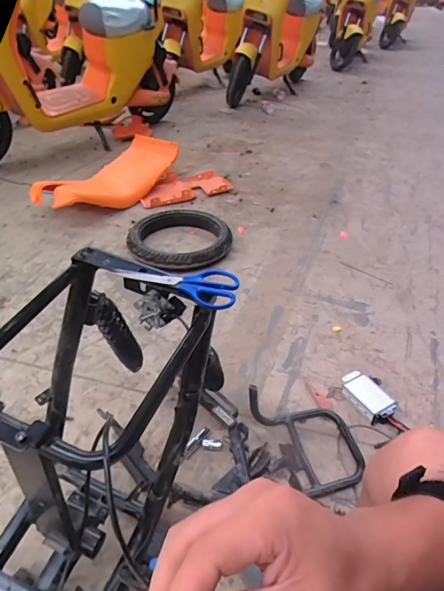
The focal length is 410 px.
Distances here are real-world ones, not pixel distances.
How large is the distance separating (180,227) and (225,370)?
0.728m

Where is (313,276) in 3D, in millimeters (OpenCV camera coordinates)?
(295, -61, 1310)

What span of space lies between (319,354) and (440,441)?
0.702m

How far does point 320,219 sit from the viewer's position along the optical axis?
1645 millimetres

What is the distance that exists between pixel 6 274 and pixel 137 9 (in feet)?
5.153

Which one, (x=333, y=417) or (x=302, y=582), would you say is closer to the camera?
(x=302, y=582)

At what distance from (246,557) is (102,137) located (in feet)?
7.961

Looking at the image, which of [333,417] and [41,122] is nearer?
[333,417]

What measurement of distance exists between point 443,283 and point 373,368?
0.512 m

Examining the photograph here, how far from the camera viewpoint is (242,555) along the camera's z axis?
0.180m

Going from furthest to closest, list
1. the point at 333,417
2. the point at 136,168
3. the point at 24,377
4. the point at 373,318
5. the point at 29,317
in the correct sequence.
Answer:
1. the point at 136,168
2. the point at 373,318
3. the point at 24,377
4. the point at 333,417
5. the point at 29,317

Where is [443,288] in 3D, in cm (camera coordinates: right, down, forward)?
(70.4, -2.2, 129.2)

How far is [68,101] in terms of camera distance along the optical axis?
215.4cm

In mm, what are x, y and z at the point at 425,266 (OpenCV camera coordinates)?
(698, -99, 1391)

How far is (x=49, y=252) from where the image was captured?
141.1 centimetres

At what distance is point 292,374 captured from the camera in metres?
0.993

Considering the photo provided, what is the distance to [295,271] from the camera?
134.1 centimetres

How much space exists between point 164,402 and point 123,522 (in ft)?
0.824

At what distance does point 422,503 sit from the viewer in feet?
0.816

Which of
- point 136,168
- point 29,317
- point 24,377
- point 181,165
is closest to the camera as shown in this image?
point 29,317

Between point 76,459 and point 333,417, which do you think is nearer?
point 76,459

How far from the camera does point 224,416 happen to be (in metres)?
0.834

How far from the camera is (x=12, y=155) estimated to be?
2124 millimetres
